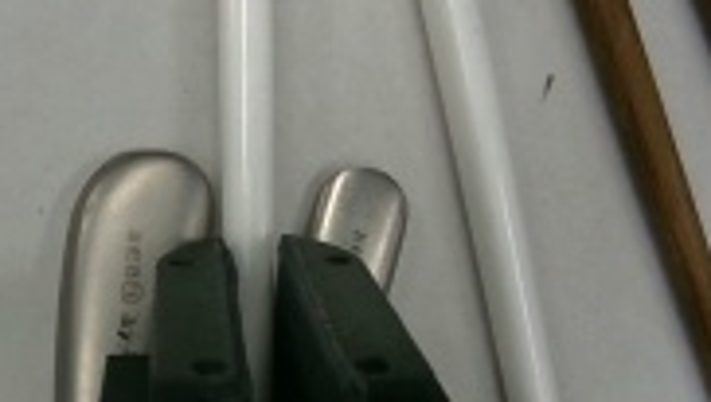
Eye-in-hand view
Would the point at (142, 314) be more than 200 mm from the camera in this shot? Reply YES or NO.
NO
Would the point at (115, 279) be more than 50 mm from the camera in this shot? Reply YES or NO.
YES
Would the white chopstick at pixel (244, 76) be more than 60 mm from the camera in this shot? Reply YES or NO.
YES
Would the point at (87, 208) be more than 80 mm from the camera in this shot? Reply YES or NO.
YES
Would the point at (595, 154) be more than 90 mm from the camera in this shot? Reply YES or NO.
YES
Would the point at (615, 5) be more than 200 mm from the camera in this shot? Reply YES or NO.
NO
